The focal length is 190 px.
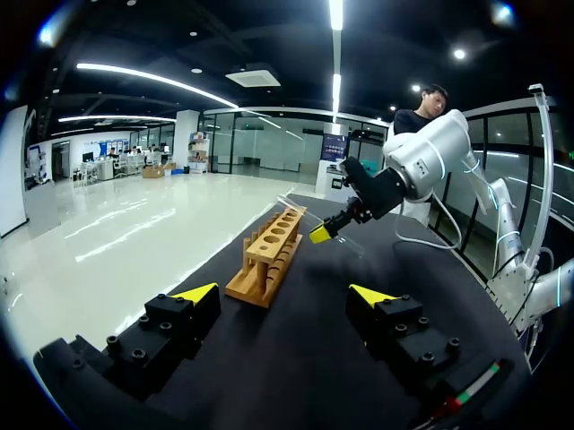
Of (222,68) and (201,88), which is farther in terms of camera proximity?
(201,88)

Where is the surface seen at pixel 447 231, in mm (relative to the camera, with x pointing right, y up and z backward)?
(3065, -255, -2780)

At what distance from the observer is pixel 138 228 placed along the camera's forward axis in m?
2.00

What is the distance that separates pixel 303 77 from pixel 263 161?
126.26 inches

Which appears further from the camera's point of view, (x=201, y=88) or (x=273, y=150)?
(x=273, y=150)

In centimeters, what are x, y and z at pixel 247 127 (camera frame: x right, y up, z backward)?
(-143.6, 301.8, -563.8)

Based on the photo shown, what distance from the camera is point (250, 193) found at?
4.20m

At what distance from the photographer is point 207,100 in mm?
4534

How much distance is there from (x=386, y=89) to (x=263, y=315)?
14.226 ft

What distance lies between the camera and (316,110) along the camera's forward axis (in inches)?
199.16

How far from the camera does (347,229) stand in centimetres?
58.6

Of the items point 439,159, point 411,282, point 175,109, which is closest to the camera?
point 439,159

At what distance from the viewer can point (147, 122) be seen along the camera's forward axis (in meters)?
5.04

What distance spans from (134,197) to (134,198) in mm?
61

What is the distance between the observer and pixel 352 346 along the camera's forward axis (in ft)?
0.61

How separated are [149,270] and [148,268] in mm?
36

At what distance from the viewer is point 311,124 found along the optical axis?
217.67 inches

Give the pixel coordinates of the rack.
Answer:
(268, 253)
